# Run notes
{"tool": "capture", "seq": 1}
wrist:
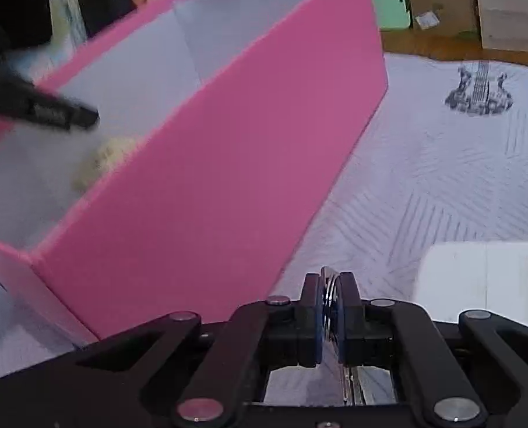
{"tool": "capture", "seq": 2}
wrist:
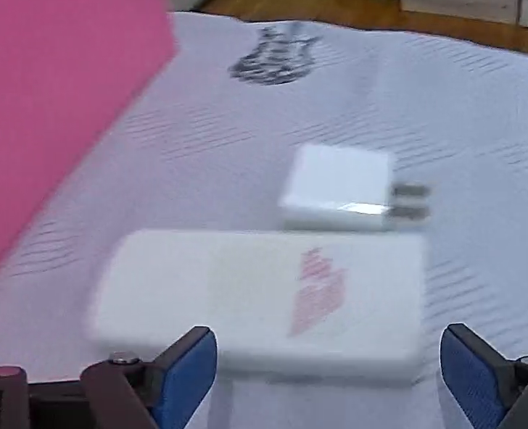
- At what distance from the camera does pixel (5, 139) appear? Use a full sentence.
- From the viewpoint of this photo, pixel (5, 139) is 0.23 m away.
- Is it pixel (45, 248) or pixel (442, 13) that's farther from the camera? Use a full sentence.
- Comparing pixel (442, 13) and pixel (45, 248), the more distant object is pixel (442, 13).
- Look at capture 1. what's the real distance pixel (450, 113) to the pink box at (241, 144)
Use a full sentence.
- Measured point to point, pixel (450, 113) and the pink box at (241, 144) are 0.17 m apart.
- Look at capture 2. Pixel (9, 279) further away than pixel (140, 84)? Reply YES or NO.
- NO
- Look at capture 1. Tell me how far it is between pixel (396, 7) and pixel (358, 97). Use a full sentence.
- Measured in 3D, the distance from pixel (396, 7) to pixel (358, 97) is 2.21 m.
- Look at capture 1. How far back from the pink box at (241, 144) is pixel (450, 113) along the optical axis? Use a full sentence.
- The extra depth of pixel (450, 113) over the pink box at (241, 144) is 0.09 m.
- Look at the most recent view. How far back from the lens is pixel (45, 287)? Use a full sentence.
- Pixel (45, 287) sits 0.23 m from the camera.
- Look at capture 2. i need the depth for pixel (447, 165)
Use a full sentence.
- As far as I can tell, pixel (447, 165) is 0.24 m from the camera.
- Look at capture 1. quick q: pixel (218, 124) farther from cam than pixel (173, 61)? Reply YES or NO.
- NO
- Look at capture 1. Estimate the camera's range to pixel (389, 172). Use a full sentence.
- Pixel (389, 172) lies at roughly 0.26 m from the camera.
